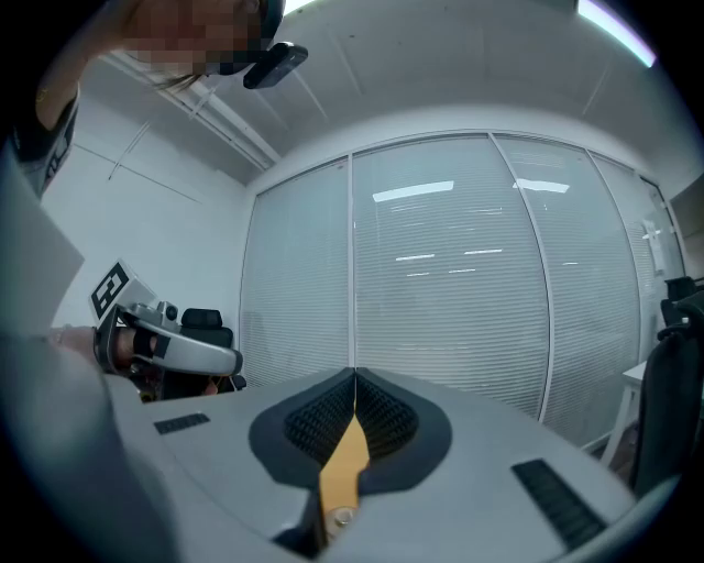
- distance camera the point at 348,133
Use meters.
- around 1.186m
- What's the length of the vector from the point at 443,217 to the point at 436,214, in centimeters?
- around 4.5cm
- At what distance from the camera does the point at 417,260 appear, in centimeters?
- around 85.2cm
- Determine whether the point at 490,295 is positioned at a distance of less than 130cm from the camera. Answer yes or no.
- yes
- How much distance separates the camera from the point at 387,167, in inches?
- around 39.5in
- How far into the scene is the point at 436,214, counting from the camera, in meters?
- around 0.848m
